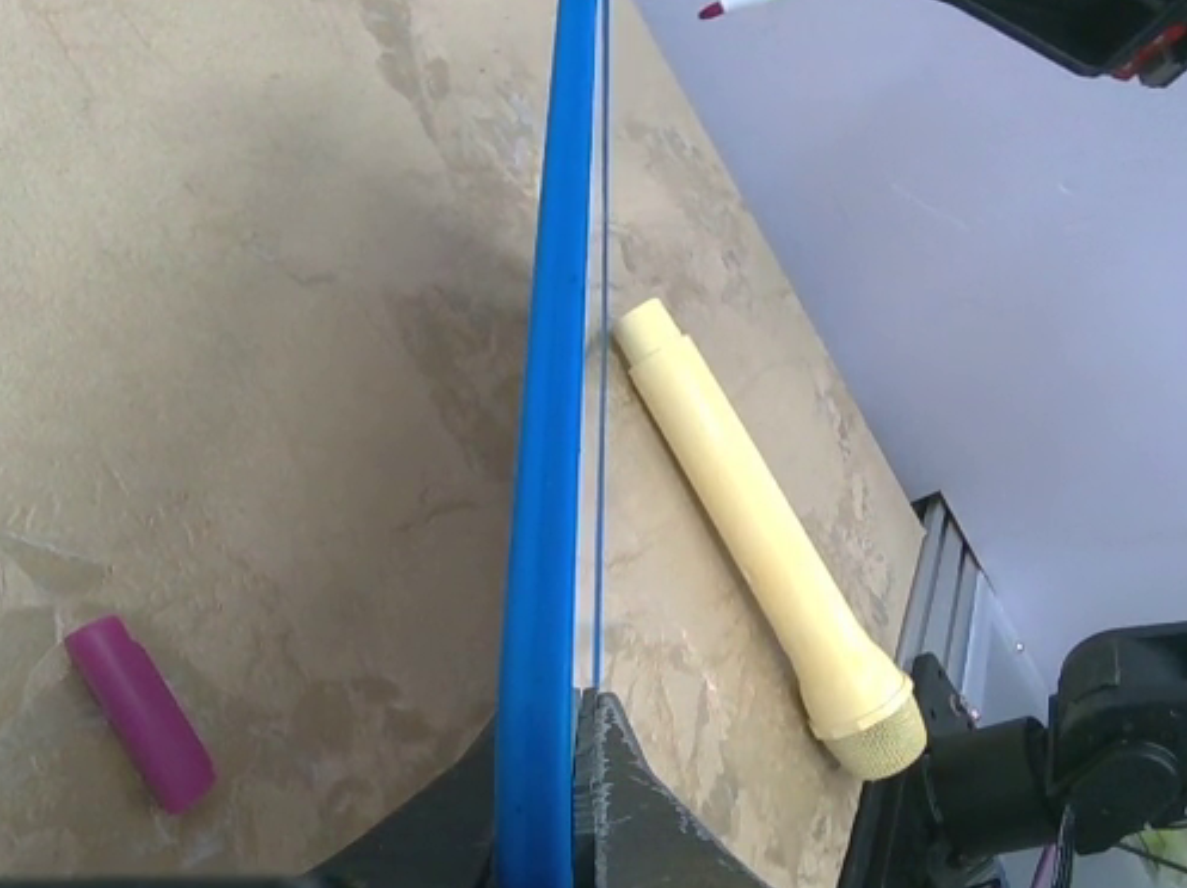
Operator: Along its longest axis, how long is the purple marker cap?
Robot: About 41mm.
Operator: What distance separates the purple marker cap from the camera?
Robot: About 186mm.
